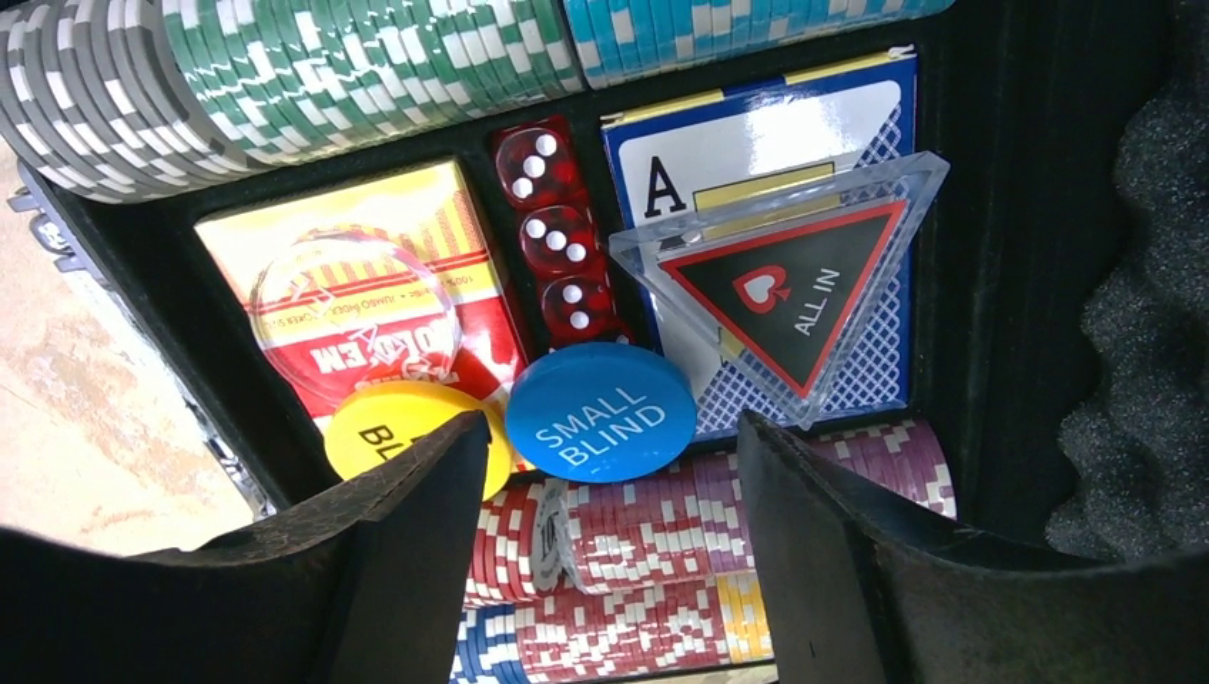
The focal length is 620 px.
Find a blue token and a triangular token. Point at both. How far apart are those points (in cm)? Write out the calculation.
Blue token: at (602, 406), depth: about 15.4 cm
Triangular token: at (779, 284), depth: about 13.8 cm
Gap in the image plane: about 4.9 cm
Depth gap = 15.4 - 13.8 = 1.6 cm
Straight-line distance = sqrt(gap in the image plane^2 + depth gap^2) = sqrt(4.9^2 + 1.6^2) = 5.2 cm
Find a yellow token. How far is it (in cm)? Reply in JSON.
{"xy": [401, 409], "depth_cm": 15.7}
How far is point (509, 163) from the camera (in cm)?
13.6
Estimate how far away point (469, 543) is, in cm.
13.1
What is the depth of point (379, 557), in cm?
8.1
